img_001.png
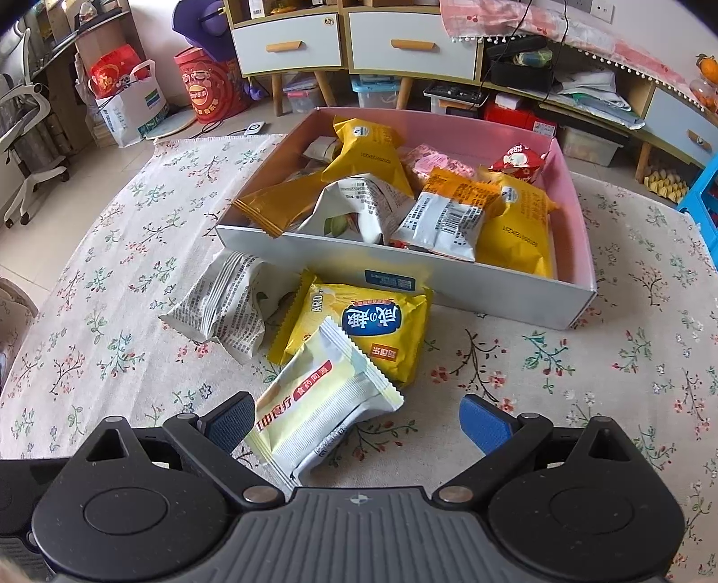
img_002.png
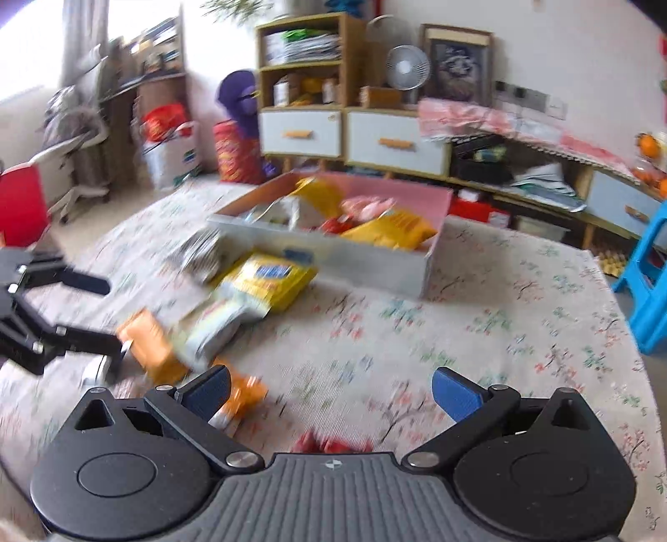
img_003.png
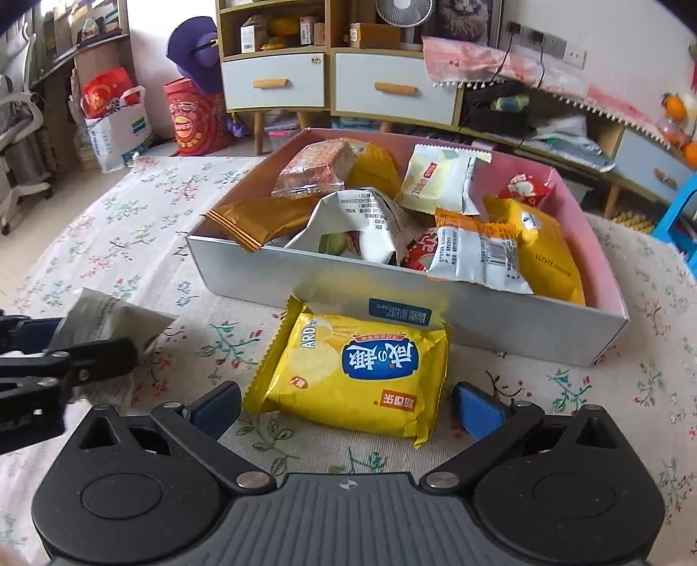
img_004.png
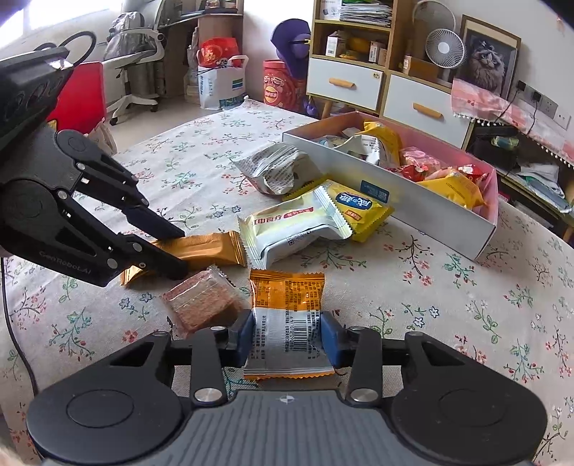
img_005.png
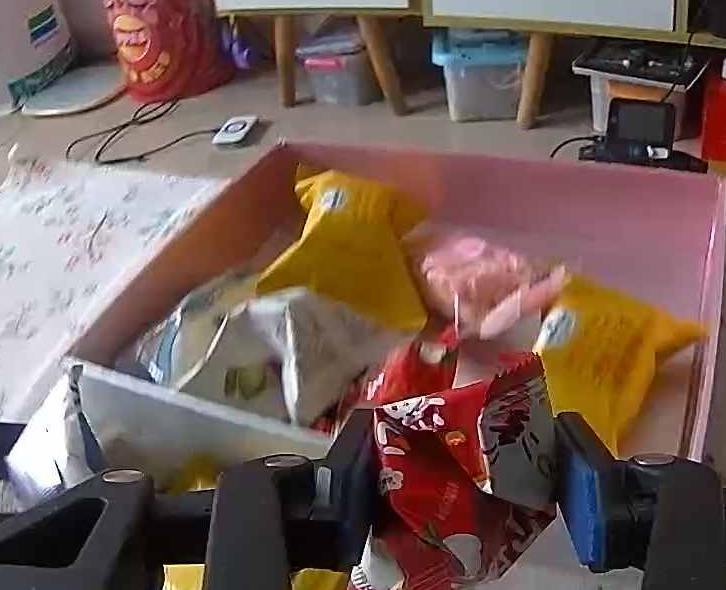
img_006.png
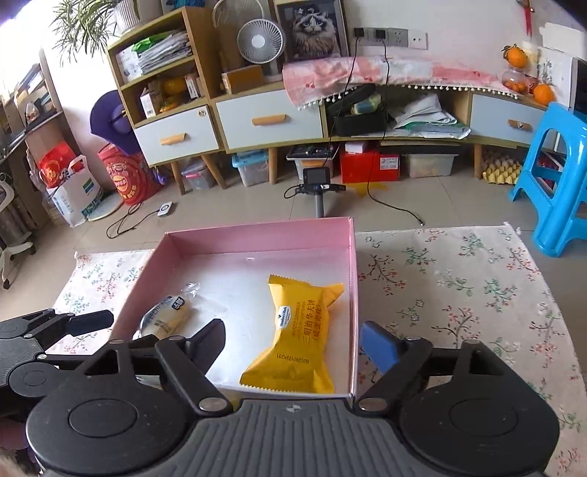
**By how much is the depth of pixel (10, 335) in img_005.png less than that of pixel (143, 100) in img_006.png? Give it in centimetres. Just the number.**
44.0

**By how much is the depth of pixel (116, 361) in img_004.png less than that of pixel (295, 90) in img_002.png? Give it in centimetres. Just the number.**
103.5

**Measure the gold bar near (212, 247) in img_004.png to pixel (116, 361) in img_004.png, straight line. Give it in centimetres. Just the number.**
14.2

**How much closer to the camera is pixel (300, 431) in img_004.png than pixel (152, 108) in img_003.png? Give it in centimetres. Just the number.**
112.2

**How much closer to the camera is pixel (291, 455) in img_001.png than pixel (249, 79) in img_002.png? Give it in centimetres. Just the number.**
97.3

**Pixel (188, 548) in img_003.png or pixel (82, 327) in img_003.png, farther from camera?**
pixel (82, 327) in img_003.png

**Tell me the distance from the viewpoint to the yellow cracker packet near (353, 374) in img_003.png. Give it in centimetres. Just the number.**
13.7

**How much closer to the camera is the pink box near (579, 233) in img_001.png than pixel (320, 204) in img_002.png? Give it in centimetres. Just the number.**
17.5

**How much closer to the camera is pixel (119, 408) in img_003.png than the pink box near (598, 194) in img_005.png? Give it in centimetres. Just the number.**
22.2

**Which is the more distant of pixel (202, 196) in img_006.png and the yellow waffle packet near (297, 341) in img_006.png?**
pixel (202, 196) in img_006.png

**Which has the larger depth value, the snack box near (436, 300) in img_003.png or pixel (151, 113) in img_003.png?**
pixel (151, 113) in img_003.png

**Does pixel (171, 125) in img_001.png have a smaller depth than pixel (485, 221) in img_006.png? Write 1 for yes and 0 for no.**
0

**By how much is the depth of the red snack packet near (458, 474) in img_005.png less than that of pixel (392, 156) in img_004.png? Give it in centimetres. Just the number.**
16.0

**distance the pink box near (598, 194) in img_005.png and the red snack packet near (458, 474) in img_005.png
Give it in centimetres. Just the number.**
26.9

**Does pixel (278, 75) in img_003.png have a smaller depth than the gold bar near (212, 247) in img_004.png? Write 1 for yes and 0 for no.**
0

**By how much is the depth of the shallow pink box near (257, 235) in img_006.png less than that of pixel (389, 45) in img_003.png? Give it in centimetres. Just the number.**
37.6

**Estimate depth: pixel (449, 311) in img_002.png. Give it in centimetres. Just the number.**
26.7

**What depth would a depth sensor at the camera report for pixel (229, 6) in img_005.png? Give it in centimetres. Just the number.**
119.0

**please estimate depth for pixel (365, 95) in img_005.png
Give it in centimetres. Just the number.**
126.8

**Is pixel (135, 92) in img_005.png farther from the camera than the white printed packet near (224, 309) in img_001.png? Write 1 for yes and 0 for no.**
1

